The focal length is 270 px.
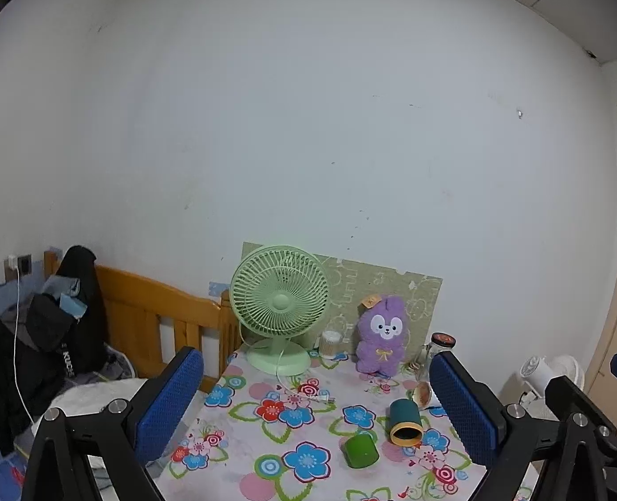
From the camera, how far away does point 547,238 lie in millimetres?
705

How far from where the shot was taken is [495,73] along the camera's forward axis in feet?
2.105

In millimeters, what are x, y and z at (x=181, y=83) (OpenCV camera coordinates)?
(-413, -551, 698)

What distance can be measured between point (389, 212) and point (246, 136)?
0.460 m

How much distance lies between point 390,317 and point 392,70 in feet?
2.421

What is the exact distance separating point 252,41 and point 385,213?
27.28 inches

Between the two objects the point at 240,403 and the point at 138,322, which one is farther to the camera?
the point at 138,322

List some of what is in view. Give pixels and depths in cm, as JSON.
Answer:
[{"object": "floral table", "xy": [267, 479], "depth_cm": 31.0}, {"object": "green cup", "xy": [360, 450], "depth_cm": 35.4}]

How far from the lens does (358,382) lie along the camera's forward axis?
0.634 m

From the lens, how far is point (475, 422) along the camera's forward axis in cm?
6.3

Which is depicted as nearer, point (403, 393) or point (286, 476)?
point (286, 476)

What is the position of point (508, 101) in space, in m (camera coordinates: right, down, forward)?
(0.685, -0.540, 0.653)

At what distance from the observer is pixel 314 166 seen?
726mm

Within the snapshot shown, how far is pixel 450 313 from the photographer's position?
0.760 metres

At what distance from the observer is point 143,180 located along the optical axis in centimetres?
74.8

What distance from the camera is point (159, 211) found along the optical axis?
76.1 cm

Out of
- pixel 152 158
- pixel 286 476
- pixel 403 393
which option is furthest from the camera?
pixel 152 158

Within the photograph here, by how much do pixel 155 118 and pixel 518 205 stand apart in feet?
4.019
